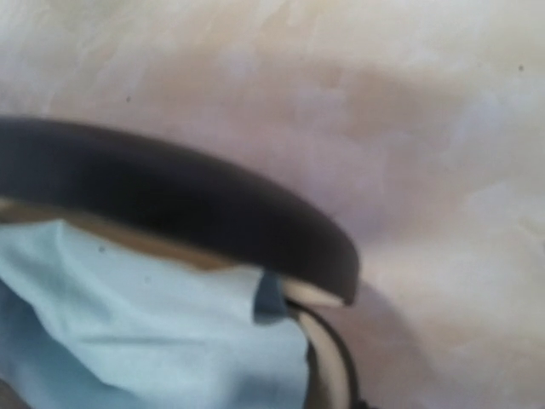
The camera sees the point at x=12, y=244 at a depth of 0.117m.
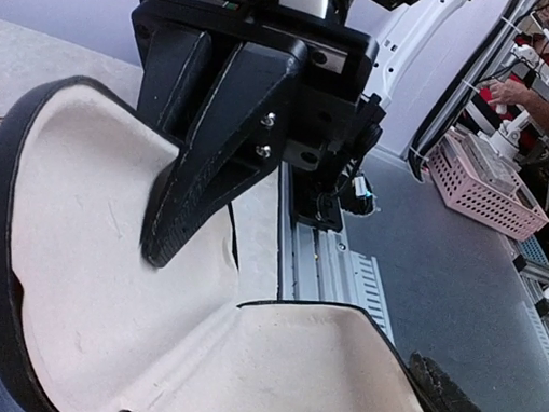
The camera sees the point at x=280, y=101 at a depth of 0.122m.
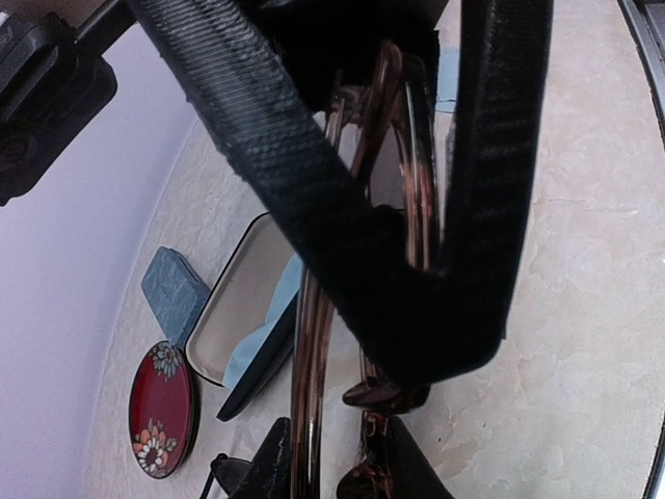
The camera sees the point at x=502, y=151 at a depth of 0.039m.
